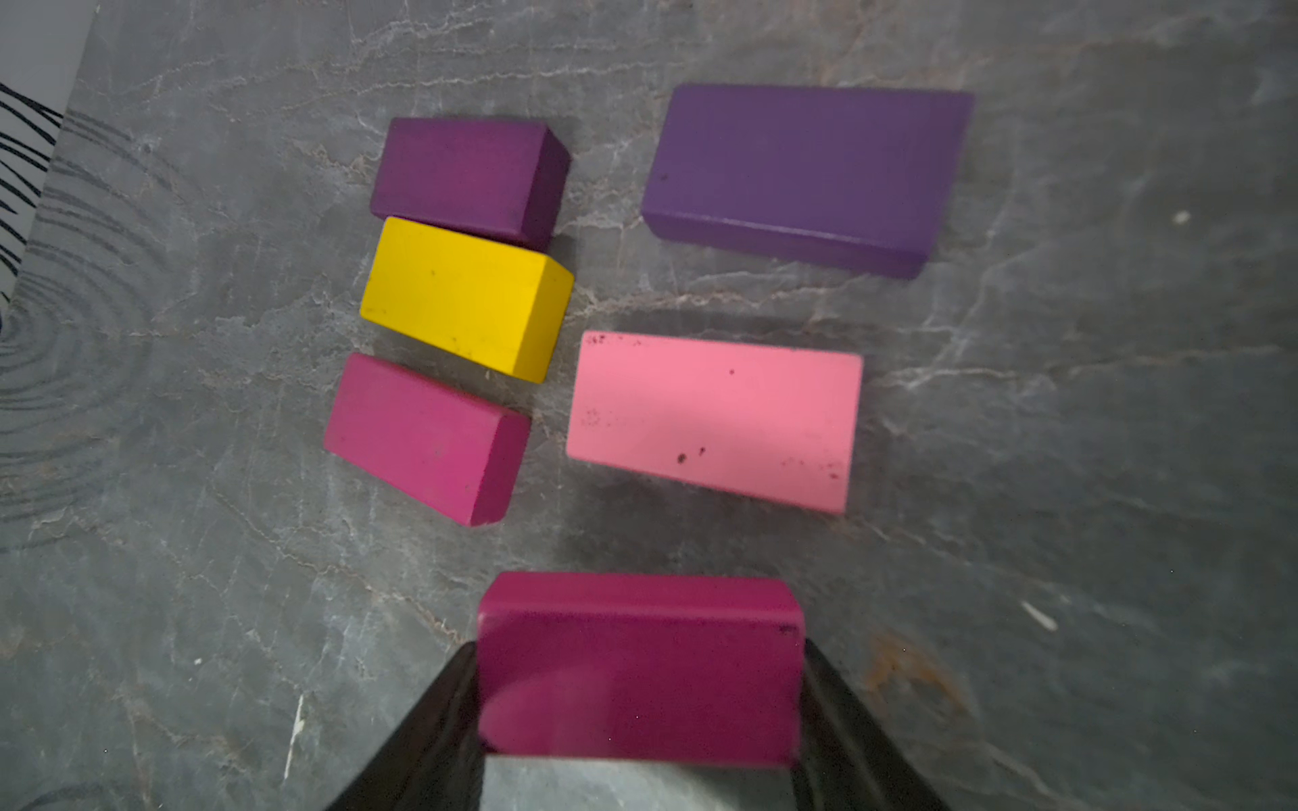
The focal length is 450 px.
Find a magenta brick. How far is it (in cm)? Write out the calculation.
Position in the image: (424, 434)
Endpoints: (404, 492), (446, 385)
Size in the image = sqrt((446 - 404)**2 + (492 - 385)**2) = 115 px
Actual size ~ 3.0 cm
Depth = focal length * actual size / size in the image = 450 * 3.0 / 115 = 11.7 cm
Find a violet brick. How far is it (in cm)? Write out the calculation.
Position in the image: (808, 169)
Endpoints: (660, 138), (951, 190)
Size in the image = sqrt((951 - 660)**2 + (190 - 138)**2) = 296 px
Actual size ~ 6.0 cm
Depth = focal length * actual size / size in the image = 450 * 6.0 / 296 = 9.1 cm
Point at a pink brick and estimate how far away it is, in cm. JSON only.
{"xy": [714, 418], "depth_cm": 9.5}
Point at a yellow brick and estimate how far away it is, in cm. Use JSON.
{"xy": [463, 295], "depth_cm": 12.3}
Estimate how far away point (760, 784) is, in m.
0.098
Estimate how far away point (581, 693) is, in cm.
8.1
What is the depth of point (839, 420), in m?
0.086
